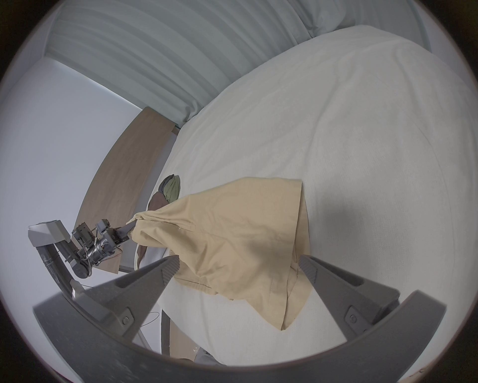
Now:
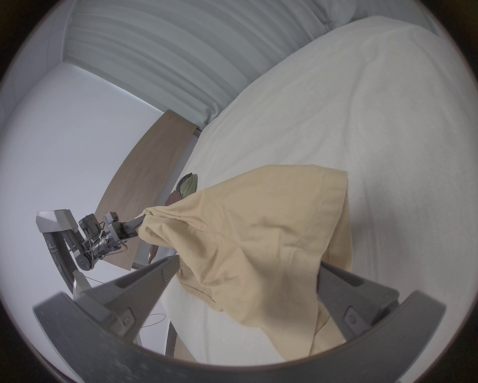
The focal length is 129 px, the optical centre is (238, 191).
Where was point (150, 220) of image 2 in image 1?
[143, 225]
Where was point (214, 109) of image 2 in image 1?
[194, 107]
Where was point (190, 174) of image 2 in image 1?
[172, 176]
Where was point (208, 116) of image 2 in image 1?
[187, 113]
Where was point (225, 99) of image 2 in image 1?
[205, 97]
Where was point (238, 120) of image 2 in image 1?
[218, 124]
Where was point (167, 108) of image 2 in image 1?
[145, 105]
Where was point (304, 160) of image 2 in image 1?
[274, 174]
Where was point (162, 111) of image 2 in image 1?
[140, 108]
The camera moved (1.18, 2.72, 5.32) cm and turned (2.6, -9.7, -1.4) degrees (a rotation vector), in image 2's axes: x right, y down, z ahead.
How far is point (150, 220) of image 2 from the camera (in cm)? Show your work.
In image 1: (143, 225)
Lens distortion: too large to triangulate
Depth ~ 26.5 cm
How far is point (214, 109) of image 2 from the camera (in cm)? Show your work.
In image 1: (194, 107)
Lens distortion: too large to triangulate
Depth ~ 115.8 cm
